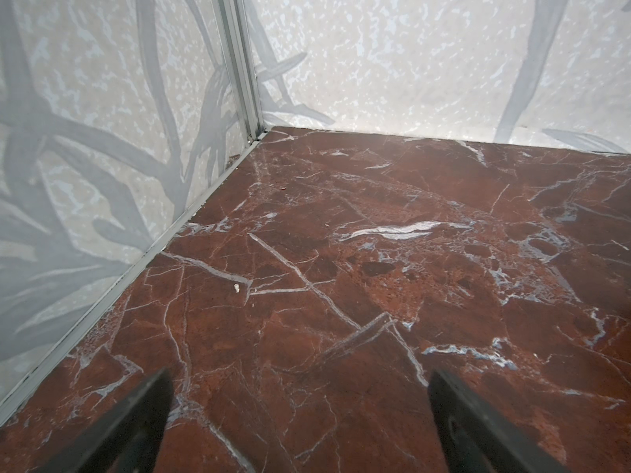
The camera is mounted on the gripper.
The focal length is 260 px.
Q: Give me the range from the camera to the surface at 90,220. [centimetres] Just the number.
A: 26.0
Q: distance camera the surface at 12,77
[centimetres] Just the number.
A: 18.9
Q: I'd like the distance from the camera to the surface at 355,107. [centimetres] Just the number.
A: 42.1
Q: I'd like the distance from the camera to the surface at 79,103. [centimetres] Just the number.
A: 23.4
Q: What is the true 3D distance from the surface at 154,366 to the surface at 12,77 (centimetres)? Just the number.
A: 23.4
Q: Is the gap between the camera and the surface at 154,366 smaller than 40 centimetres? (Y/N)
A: Y
